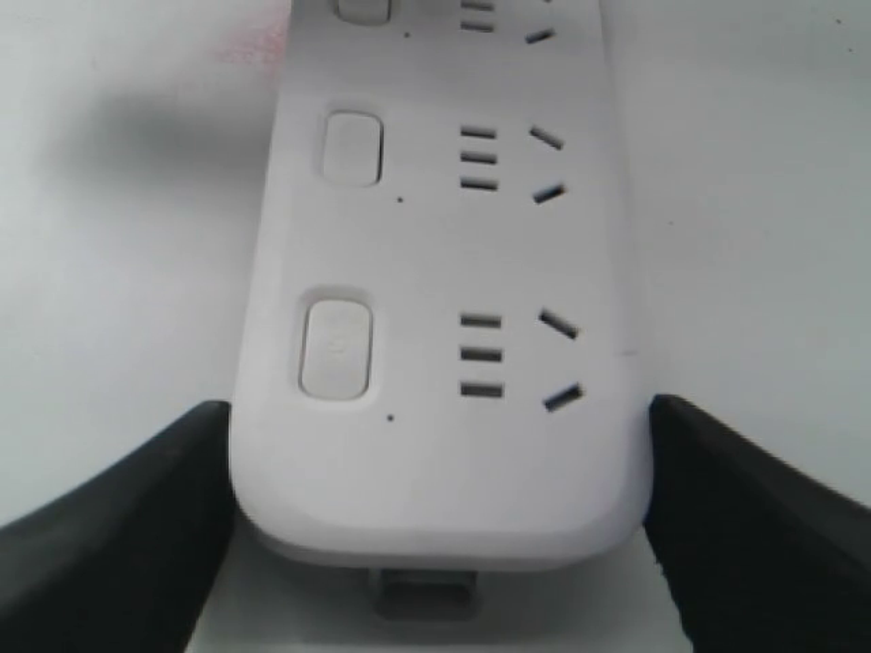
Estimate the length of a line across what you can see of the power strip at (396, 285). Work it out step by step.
Real size ≈ 6.4 cm
Endpoints: (252, 285), (626, 285)
Size in pixels = 626 - 252 = 374 px
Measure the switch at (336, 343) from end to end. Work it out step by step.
Real size ≈ 1.6 cm
Endpoints: (333, 399), (339, 300)
Size in pixels = √((339 - 333)² + (399 - 300)²) = 99 px
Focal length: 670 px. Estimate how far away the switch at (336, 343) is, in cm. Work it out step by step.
Distance from the camera = focal length × real size / size in pixels = 670 × 1.6 / 99 = 10.8 cm
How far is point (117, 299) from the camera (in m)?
0.140
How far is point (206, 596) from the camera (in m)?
0.109
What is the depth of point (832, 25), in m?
0.211
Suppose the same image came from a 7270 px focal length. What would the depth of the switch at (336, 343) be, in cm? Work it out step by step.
Distance from the camera = focal length × real size / size in pixels = 7270 × 1.6 / 99 = 117.5 cm
